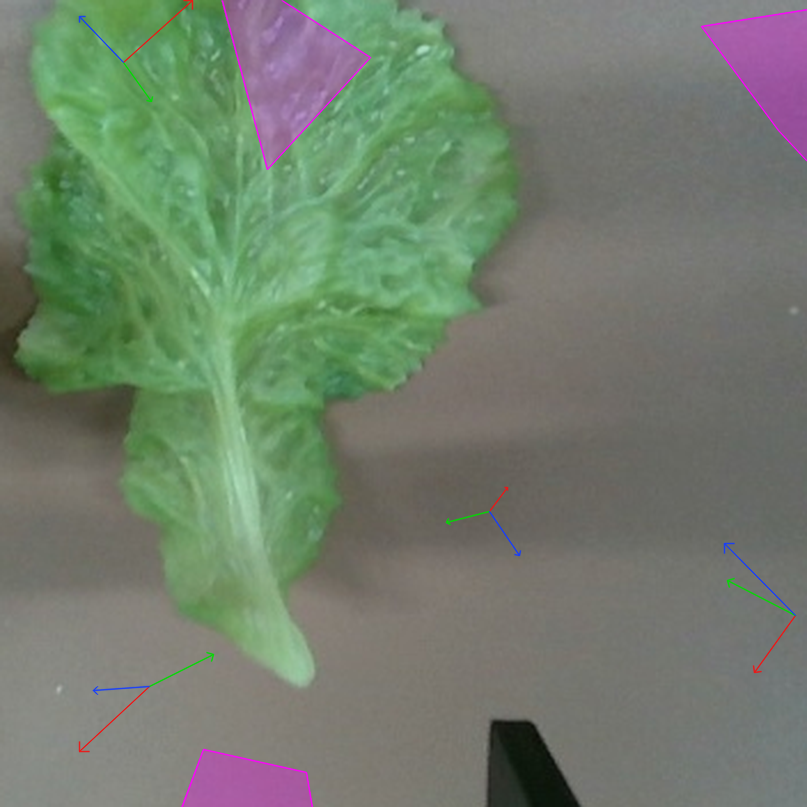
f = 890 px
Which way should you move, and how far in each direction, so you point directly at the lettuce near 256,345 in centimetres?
right: 0.2, then up: 7.0
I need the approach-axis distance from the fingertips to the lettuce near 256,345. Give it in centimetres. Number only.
6.3
